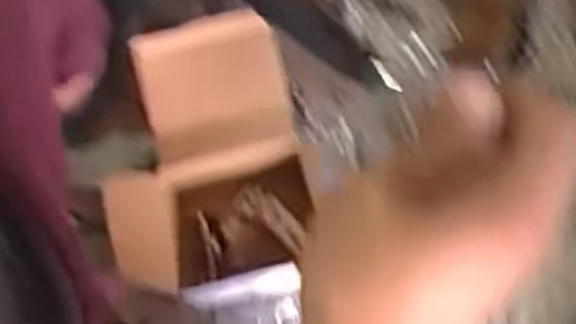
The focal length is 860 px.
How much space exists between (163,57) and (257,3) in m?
0.111

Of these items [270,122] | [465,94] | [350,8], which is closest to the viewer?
[465,94]

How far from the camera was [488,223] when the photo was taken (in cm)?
30.0

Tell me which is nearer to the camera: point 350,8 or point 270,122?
point 350,8

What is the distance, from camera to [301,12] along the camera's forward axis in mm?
812

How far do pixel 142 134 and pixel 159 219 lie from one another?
14.1 cm

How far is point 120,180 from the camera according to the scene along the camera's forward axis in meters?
0.822

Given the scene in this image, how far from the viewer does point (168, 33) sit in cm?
86.1

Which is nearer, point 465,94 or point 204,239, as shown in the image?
point 465,94

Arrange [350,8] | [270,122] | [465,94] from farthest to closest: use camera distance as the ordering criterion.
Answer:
[270,122]
[350,8]
[465,94]

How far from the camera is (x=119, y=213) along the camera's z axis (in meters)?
0.828

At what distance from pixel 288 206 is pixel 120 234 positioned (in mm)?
183

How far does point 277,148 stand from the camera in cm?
86.9

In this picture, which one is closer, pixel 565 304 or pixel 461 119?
pixel 461 119

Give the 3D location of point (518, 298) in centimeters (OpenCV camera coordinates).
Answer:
(24.8, 14.6, 90.7)

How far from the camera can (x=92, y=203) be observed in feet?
3.087

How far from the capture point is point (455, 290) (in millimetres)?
304

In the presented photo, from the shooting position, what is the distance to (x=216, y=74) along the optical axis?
872mm

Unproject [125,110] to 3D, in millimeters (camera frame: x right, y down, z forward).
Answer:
(-175, -55, 949)

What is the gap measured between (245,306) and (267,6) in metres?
0.320

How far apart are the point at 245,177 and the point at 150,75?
14.1 cm

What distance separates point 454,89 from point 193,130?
0.588 meters

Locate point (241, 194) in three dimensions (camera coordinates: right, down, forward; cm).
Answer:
(-4.9, 3.4, 91.9)
